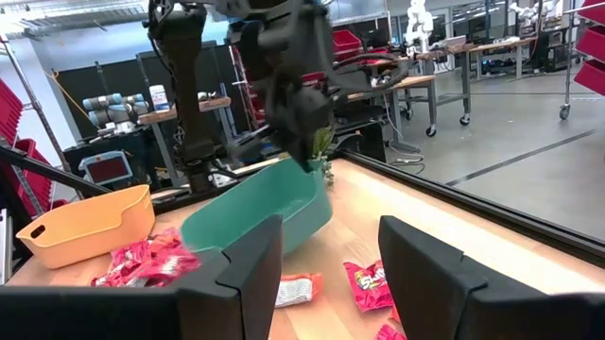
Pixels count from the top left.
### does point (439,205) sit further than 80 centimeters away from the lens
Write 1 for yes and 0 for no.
0

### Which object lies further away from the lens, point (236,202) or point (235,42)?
Point (236,202), it's more distant.

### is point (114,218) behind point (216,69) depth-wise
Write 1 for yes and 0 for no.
0

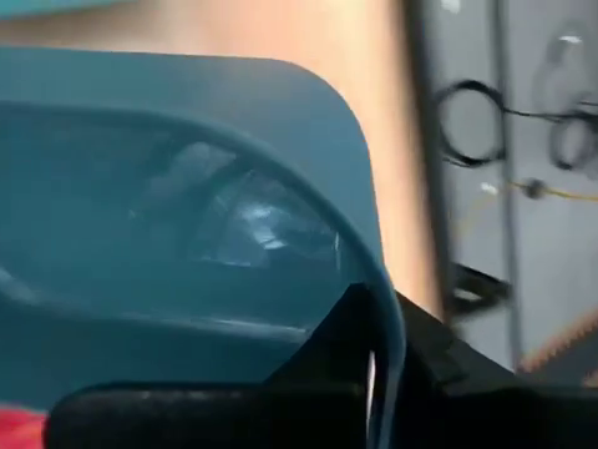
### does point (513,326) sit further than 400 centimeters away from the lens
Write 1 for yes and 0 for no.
0

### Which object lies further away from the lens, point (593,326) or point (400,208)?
Point (593,326), it's more distant.

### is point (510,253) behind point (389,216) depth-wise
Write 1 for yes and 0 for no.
1

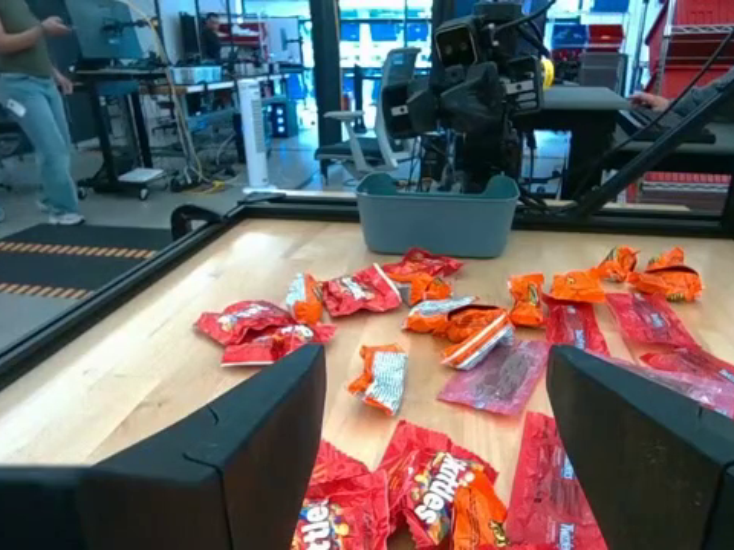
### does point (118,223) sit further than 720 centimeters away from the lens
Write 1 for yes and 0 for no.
0

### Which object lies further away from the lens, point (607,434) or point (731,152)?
Point (731,152), it's more distant.

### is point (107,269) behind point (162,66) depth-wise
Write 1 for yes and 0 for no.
0

